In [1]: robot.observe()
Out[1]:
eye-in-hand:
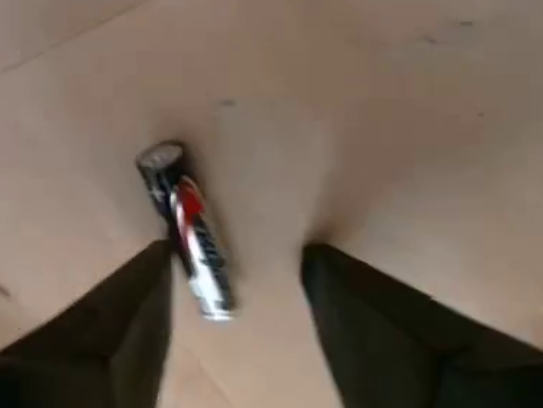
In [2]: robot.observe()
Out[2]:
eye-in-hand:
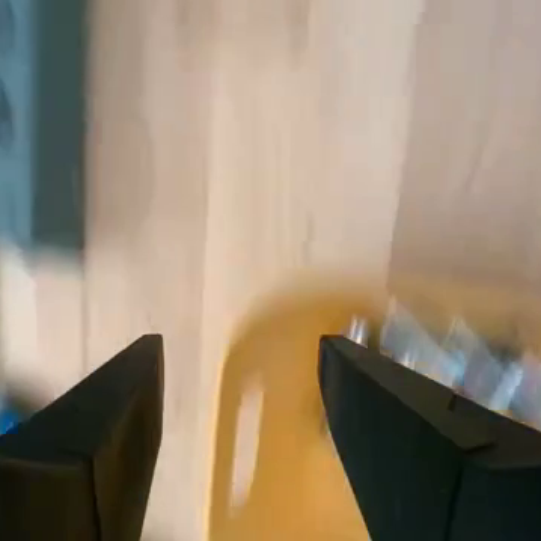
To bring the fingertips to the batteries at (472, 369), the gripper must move 9.3 cm right, 4.2 cm down and 6.6 cm forward.
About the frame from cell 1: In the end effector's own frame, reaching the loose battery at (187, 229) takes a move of 1.4 cm left, 1.9 cm up and 2.3 cm back.
